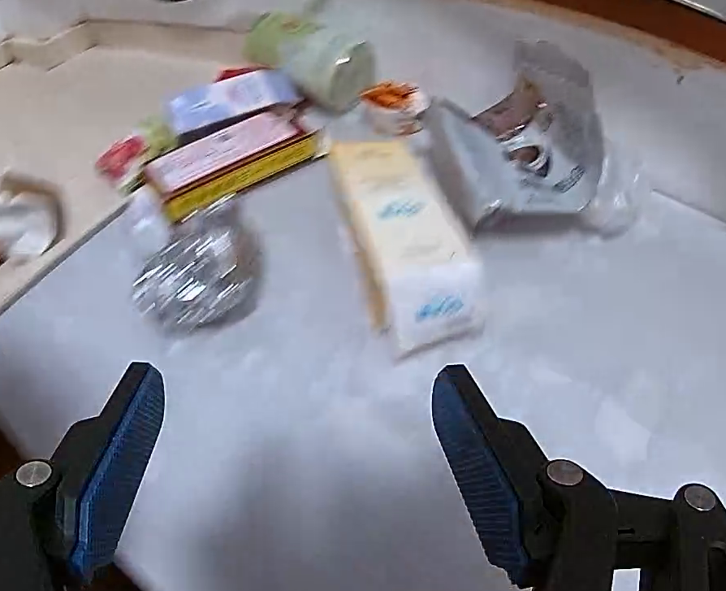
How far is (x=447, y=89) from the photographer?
395mm

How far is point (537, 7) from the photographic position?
12.14 inches

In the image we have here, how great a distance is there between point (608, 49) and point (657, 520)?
0.334m

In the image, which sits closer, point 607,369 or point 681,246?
point 607,369

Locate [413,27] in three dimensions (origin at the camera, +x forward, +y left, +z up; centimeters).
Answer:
(37.2, -4.8, 21.5)

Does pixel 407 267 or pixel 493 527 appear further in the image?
pixel 407 267

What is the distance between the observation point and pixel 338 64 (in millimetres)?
373

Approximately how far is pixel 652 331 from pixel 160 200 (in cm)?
32.3

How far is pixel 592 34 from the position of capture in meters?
0.300

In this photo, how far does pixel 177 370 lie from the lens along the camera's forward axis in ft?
0.830

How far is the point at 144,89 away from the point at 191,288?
0.340m

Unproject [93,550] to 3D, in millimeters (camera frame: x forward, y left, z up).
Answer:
(65, 40, -42)

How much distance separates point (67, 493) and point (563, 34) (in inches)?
15.02

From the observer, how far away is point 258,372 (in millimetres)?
254

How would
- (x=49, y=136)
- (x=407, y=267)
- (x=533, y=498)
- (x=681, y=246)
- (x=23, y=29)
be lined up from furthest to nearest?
1. (x=23, y=29)
2. (x=49, y=136)
3. (x=681, y=246)
4. (x=407, y=267)
5. (x=533, y=498)

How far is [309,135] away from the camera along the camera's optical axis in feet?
1.167

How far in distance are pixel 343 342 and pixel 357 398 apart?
35mm

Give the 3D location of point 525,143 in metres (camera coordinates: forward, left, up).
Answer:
(0.334, -0.117, 0.103)

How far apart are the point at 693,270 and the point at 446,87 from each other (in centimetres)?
24.5

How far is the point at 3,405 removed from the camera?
0.230 m

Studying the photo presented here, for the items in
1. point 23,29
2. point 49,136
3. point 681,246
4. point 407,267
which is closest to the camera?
point 407,267

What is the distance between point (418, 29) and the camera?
1.215 ft

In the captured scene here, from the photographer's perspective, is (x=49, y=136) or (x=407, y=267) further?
(x=49, y=136)
